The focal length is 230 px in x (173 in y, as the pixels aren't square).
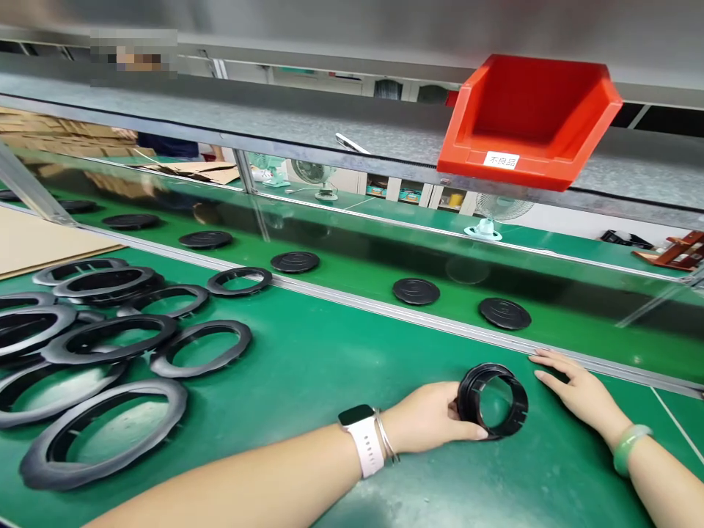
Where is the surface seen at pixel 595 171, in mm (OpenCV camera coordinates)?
(359, -183, 267)

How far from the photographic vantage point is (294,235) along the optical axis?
4.839 ft

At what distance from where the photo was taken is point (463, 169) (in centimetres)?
25.0

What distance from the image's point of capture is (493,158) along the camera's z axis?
0.766 feet

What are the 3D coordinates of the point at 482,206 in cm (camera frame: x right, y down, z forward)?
(52.9, -31.2, 83.9)

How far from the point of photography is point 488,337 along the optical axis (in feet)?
1.355

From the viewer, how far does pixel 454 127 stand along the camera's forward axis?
0.236 m

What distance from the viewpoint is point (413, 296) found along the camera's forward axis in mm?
525

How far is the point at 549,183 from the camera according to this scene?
0.216 metres

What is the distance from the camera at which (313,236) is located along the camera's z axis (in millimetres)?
1367

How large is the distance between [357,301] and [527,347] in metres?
0.377

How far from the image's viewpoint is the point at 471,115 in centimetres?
30.8

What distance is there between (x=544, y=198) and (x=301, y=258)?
56.8cm

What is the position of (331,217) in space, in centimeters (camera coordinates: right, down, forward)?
(-10.7, -35.9, 139.9)

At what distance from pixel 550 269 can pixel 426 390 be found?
903 mm
